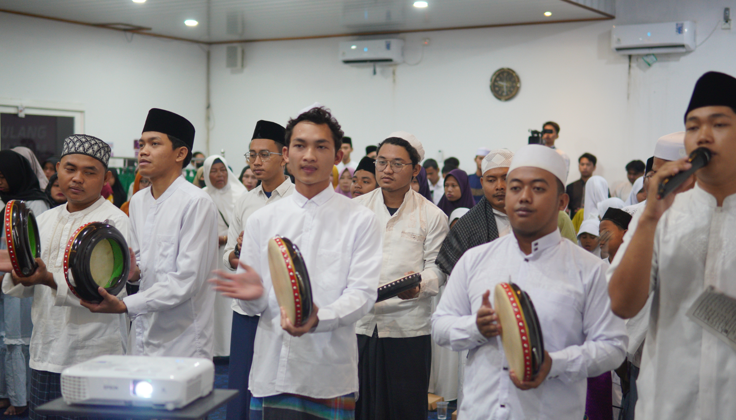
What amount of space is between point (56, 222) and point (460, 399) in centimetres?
221

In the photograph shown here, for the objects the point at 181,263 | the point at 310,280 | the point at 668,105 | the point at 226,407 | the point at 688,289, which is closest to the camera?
the point at 688,289

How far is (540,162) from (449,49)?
856cm

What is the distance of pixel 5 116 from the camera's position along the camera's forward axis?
370 inches

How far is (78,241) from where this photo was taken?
7.53 ft

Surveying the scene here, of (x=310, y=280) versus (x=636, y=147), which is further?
(x=636, y=147)

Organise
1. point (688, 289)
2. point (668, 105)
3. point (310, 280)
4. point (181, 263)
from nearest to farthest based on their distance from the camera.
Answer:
point (688, 289) → point (310, 280) → point (181, 263) → point (668, 105)

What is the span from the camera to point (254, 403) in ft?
7.32

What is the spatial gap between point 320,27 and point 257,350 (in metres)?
8.92

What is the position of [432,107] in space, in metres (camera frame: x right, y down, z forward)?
(1.10, -1.74, 10.35)

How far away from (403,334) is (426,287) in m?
0.31

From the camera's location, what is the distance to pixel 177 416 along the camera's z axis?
4.80ft

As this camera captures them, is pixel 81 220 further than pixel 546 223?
Yes

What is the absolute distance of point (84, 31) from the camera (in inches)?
401

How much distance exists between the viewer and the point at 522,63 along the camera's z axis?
9.65 meters

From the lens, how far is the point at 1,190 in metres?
4.26

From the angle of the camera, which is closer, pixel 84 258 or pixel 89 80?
pixel 84 258

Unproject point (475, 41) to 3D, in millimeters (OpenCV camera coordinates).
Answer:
(1756, -2765, 9973)

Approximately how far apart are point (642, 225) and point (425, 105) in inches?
350

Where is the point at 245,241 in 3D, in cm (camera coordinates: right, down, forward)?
(-47, 12, 232)

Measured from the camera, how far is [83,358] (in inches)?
112

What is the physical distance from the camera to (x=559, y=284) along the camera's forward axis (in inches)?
75.8

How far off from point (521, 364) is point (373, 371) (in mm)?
1414
